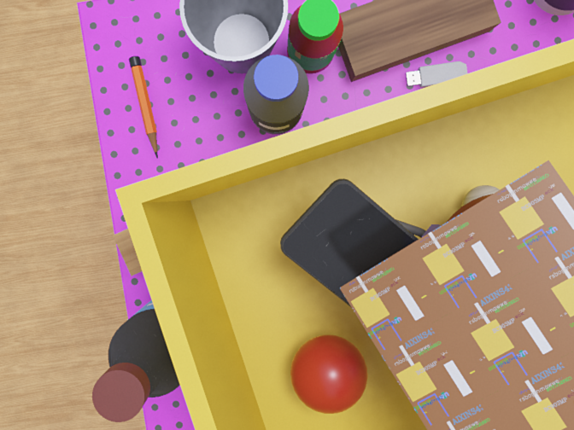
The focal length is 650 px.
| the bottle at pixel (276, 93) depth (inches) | 17 |
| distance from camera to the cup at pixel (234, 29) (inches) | 23 |
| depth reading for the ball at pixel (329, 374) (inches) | 21 |
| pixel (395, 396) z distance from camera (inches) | 24 |
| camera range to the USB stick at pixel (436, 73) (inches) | 23 |
